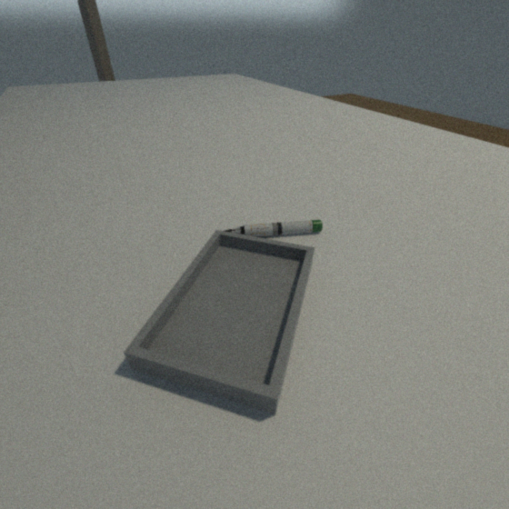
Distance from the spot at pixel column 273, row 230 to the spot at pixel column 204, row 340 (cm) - 13.6cm
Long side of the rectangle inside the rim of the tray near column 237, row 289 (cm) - 12.4cm
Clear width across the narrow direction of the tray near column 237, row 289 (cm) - 7.9cm
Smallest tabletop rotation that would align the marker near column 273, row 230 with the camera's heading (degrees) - 81°
